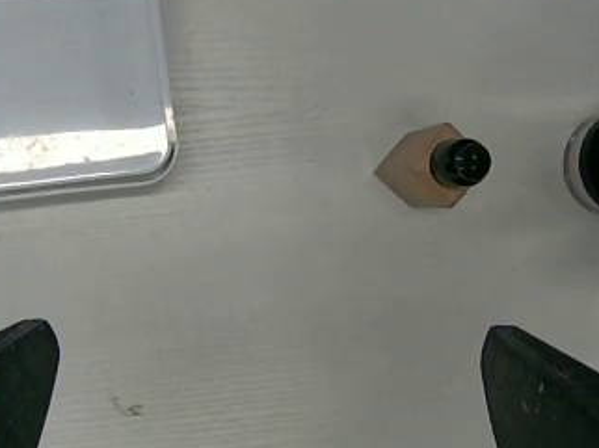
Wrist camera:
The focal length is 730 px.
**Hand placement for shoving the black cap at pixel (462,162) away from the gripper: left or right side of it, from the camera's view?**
left

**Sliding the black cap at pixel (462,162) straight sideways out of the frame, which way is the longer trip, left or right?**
left

